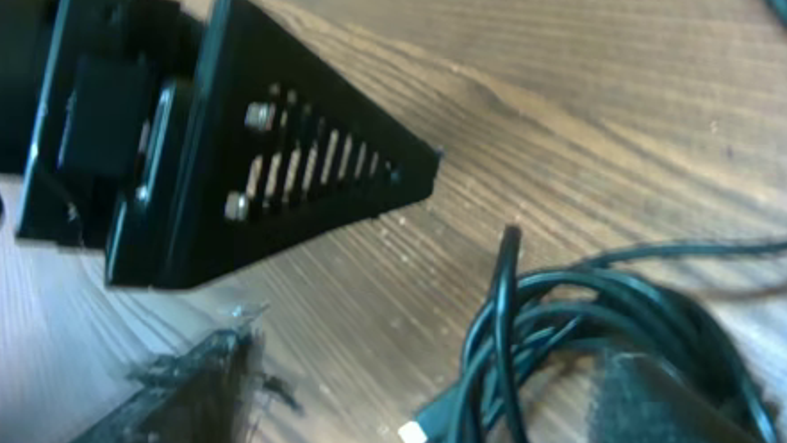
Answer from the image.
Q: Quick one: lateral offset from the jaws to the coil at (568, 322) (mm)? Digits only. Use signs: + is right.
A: 44
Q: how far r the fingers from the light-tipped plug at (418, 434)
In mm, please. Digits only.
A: 138
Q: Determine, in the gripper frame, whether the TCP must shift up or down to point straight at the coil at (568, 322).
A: down
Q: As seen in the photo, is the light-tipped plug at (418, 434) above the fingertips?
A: no
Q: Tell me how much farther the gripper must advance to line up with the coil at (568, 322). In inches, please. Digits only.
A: 2.9
